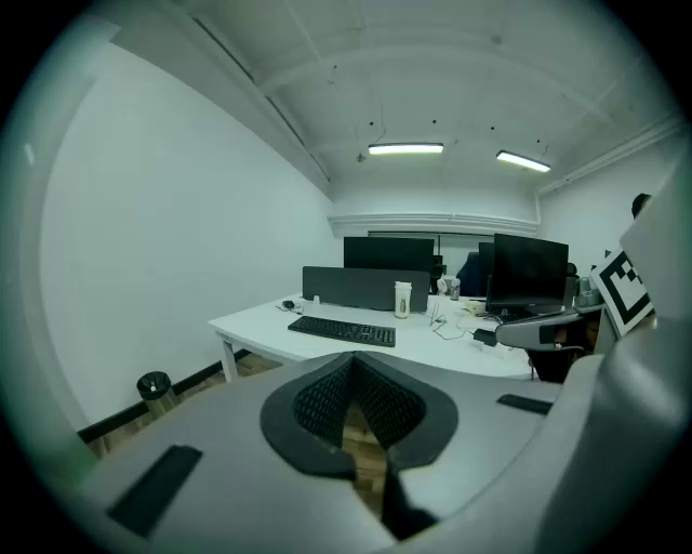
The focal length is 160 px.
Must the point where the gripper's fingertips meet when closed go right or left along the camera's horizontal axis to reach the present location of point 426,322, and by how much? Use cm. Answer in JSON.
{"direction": "right", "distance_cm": 39.1}

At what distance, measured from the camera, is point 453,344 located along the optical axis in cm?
53.5

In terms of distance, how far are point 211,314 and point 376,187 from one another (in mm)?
3956

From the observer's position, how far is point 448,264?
3.605m

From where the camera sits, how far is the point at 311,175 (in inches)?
120.86

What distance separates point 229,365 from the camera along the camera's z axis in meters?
0.639

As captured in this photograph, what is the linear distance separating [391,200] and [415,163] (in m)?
1.043

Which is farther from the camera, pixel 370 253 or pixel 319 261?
pixel 319 261

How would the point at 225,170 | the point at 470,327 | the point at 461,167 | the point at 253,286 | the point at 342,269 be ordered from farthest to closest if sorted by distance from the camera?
the point at 461,167, the point at 253,286, the point at 225,170, the point at 342,269, the point at 470,327

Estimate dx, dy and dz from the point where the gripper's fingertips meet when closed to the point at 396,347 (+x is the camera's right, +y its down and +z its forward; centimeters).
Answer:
(16.3, 22.1, 43.4)

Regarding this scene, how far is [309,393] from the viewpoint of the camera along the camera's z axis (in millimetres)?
61

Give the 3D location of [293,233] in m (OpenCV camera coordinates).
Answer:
(-0.843, -0.594, 2.391)

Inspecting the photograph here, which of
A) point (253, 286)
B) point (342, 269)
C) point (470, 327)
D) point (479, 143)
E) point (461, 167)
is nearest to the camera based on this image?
point (470, 327)

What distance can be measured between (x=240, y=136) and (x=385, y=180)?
3.182 meters

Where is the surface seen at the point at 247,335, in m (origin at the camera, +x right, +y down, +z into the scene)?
(-0.401, 0.254, 0.560)

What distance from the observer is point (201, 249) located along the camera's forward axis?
1.079 meters

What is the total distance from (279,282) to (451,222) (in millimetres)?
3663

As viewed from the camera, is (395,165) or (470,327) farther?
(395,165)

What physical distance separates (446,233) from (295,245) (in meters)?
3.392

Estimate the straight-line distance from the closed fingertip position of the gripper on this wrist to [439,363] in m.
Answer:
0.484

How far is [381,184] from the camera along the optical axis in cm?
363.1

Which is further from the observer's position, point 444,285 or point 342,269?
point 444,285

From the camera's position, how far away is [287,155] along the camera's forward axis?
223.8 centimetres

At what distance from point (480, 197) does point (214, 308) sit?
5.046 meters

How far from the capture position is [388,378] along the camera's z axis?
0.226 feet

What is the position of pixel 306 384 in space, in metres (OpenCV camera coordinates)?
(-0.018, 0.049, 0.062)

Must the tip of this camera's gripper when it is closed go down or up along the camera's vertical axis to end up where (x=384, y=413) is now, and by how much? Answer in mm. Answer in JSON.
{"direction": "down", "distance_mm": 23}
